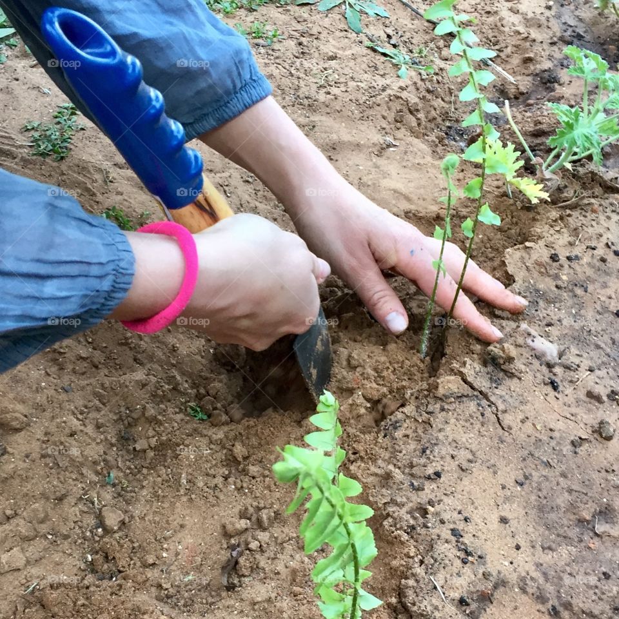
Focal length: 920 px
Operator: Give your best guess for how wide the pink elastic hair tie located at [186, 280] is. Reply in plain English.
Robot: 6.3 centimeters, roughly.
Operator: What's the z-distance of the plant stem located at [481, 190] from the camera? Reply in plain English.
Robot: About 61.4 centimeters from the camera.
Operator: How far off is the garden trowel located at [157, 149] from whoever took this picture? Reply in plain English.
Robot: I'd say 54.6 centimeters.
Operator: I need the actual distance from the pink elastic hair tie located at [186, 280] to the garden trowel located at [157, 149], not the on-screen one. Reply in plain English.
Robot: My estimate is 8.0 centimeters.
